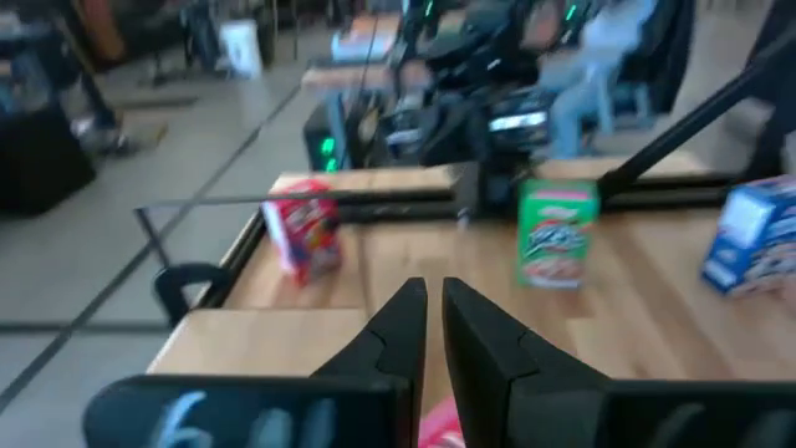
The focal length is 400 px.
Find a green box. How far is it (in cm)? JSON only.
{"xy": [560, 204], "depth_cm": 42.0}
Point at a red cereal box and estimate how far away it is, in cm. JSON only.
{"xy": [302, 219], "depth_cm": 48.8}
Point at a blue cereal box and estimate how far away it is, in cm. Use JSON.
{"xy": [750, 263], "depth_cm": 40.9}
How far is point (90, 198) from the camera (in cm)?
285.3
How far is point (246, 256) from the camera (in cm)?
57.8
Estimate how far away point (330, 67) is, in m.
1.660
